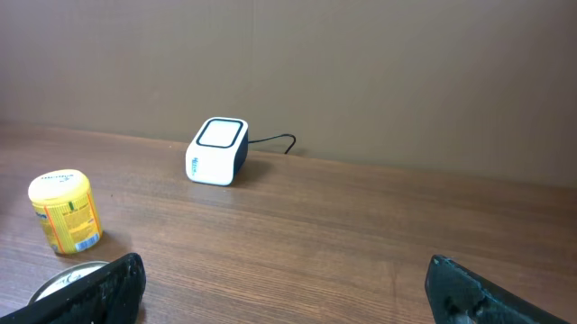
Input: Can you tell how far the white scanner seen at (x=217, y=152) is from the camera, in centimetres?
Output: ~50.6 cm
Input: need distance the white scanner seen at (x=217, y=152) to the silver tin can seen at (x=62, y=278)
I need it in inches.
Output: ~10.9 in
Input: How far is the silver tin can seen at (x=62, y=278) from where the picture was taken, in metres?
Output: ~0.281 m
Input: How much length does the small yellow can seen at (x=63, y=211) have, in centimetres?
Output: ~10.2 cm
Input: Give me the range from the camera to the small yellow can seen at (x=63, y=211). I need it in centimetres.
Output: ~32.9 cm
